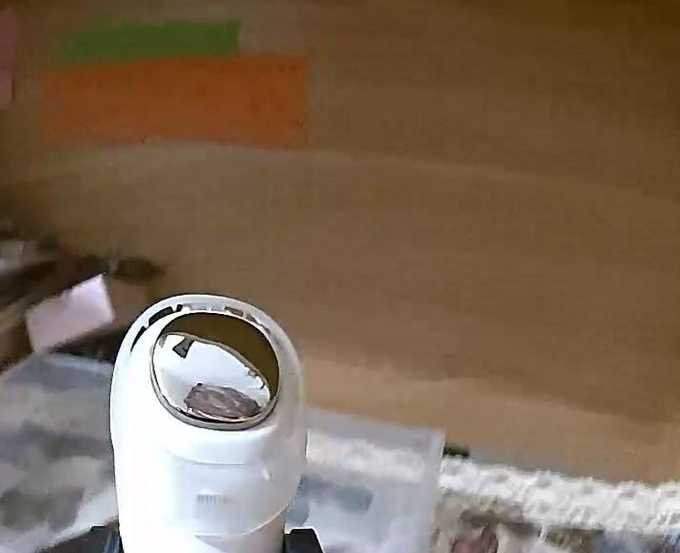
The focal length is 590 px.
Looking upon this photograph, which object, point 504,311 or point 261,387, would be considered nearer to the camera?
point 261,387

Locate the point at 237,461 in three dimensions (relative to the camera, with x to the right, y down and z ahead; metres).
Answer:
(-0.018, 0.032, 0.099)

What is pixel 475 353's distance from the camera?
1.398ft

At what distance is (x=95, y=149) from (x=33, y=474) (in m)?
0.25

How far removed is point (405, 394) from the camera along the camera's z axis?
1.452 feet

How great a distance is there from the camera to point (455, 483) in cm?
36.9

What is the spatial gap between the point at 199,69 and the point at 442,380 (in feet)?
0.93

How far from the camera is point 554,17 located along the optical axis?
355mm

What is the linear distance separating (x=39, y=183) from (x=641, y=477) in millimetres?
546

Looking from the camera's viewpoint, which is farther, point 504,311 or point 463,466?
point 504,311

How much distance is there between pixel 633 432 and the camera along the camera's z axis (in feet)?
1.37

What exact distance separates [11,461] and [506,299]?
0.36 metres

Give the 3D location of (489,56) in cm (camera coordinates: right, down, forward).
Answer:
(10.5, -14.9, 37.1)

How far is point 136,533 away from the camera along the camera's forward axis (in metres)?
0.09

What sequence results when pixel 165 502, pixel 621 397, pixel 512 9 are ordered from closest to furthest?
pixel 165 502, pixel 512 9, pixel 621 397

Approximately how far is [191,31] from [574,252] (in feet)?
1.00

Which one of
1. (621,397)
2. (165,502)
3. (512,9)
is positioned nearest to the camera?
(165,502)

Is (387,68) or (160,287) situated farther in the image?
(160,287)

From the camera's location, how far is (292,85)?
1.300ft

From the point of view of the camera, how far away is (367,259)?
422 millimetres

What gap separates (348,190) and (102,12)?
0.23 metres

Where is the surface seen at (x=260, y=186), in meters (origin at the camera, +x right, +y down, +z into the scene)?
(-0.055, -0.064, 0.418)

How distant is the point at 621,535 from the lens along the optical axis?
32.7 cm
